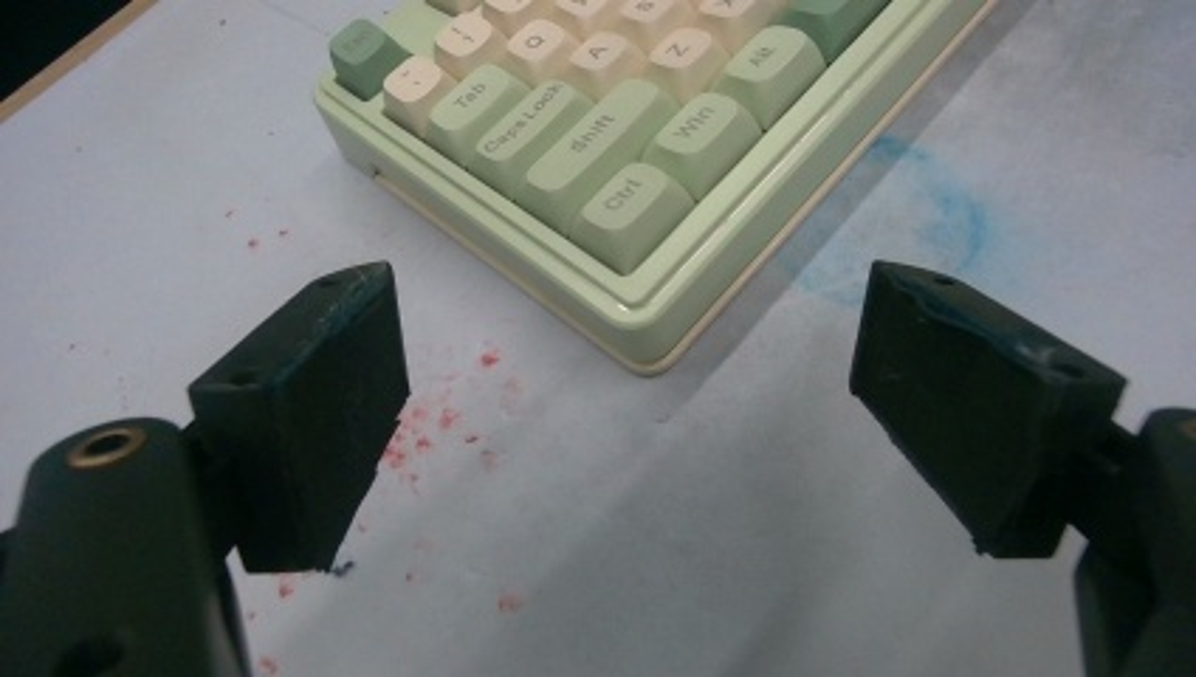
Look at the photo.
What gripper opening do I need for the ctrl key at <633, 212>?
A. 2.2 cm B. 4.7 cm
A
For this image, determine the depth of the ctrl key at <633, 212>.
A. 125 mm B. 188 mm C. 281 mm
A
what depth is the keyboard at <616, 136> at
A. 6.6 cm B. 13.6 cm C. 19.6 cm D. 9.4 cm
B
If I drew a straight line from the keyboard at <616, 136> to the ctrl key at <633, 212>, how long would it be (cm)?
2.2 cm.
